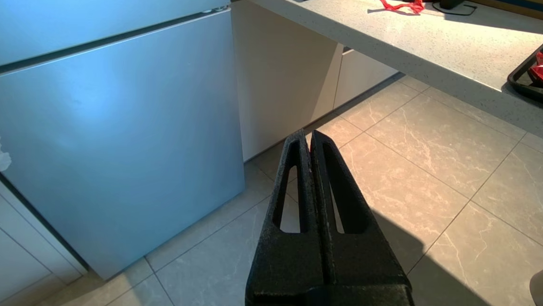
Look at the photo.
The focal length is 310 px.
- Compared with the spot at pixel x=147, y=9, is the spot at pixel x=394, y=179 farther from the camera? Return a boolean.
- True
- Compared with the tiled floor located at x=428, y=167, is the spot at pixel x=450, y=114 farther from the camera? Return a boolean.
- True
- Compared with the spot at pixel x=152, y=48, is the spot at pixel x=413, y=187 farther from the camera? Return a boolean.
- True
